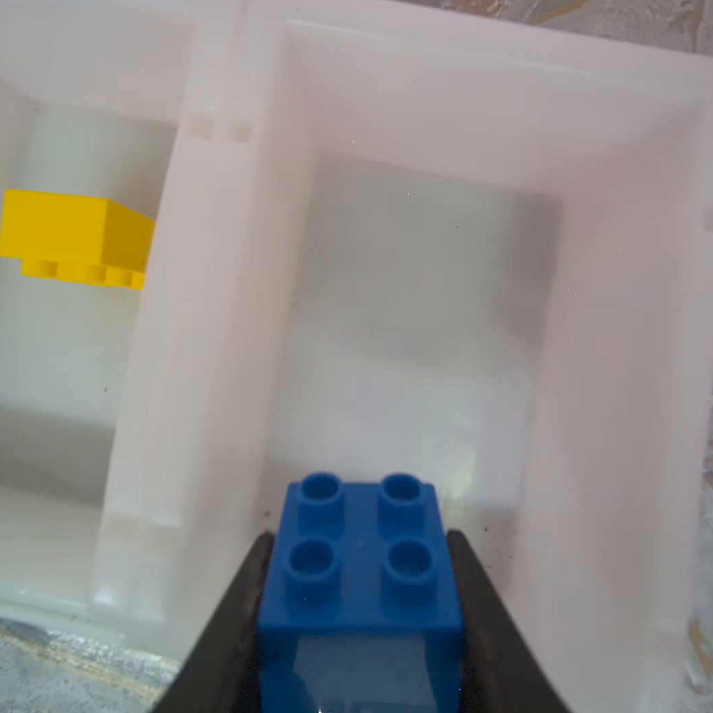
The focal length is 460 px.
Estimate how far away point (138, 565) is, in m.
0.10
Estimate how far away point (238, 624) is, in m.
0.07
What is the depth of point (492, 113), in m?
0.12
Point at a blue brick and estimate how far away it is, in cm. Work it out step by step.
Location: (360, 612)
Edges: (263, 594), (458, 594)
Apparent size = 458 - 263 = 195 px
Real size ≈ 3.1 cm
Distance from the camera = focal length * real size / apparent size = 460 * 3.1 / 195 = 7.3 cm
